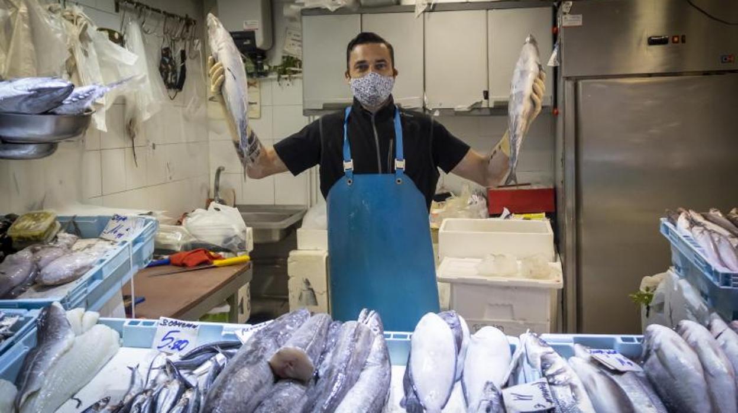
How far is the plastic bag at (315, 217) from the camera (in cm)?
446.9
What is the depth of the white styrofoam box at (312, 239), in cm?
434.0
